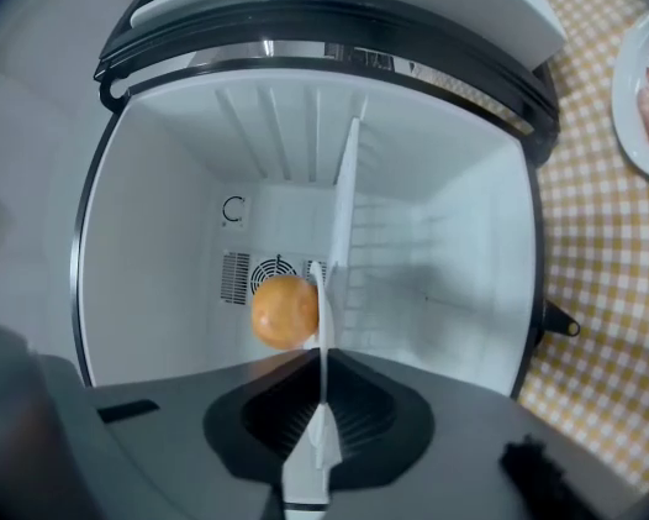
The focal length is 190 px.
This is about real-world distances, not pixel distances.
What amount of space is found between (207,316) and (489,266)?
1.375 ft

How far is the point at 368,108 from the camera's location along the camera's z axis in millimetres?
133

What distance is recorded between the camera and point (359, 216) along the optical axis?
1.048ft

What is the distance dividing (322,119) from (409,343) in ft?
1.168

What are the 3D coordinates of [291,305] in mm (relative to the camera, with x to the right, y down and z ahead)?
(-24, 34, 133)

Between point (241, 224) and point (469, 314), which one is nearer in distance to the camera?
point (469, 314)

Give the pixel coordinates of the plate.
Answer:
(637,135)

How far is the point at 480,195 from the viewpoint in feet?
0.589

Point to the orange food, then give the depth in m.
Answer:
(286, 309), 0.133 m

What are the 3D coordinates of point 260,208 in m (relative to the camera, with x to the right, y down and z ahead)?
(-0.109, -0.089, 0.304)

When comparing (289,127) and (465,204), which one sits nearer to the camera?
(289,127)

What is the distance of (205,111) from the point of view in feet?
0.445

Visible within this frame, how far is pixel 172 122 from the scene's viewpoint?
0.140 m

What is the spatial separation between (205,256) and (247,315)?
0.123m

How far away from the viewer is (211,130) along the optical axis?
0.537 ft

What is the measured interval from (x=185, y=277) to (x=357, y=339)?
0.295 meters

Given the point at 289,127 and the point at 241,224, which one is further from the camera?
the point at 241,224

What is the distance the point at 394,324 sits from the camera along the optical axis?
1.021ft

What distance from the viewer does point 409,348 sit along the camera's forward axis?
0.979 feet
